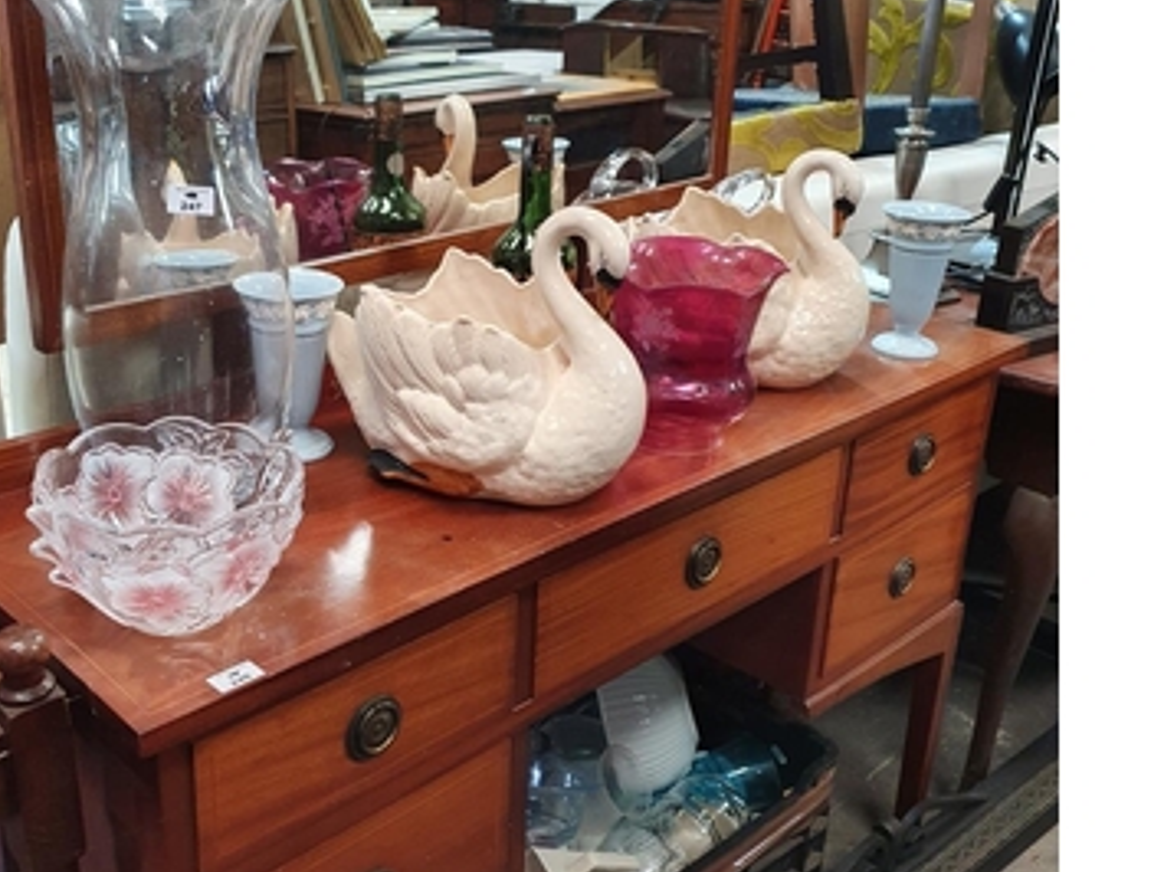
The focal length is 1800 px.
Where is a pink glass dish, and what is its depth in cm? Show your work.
Location: (165, 519)
Edges: (40, 529), (303, 509)
Span in pixels = √((303 − 40)² + (529 − 509)²) = 264 px
True span ≈ 19.6 cm
Distance from the camera = focal length × true span / span in pixels = 1800 × 19.6 / 264 = 133.6 cm
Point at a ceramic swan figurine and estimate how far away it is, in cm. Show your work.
Location: (496, 375)
Edges: (345, 391), (631, 358)
Span in pixels = √((631 − 345)² + (391 − 358)²) = 288 px
True span ≈ 23.4 cm
Distance from the camera = focal length × true span / span in pixels = 1800 × 23.4 / 288 = 146.2 cm
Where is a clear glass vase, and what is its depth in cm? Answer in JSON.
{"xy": [165, 191], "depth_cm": 149.0}
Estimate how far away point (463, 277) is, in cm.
160.7
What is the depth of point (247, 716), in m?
1.282
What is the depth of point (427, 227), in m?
1.789
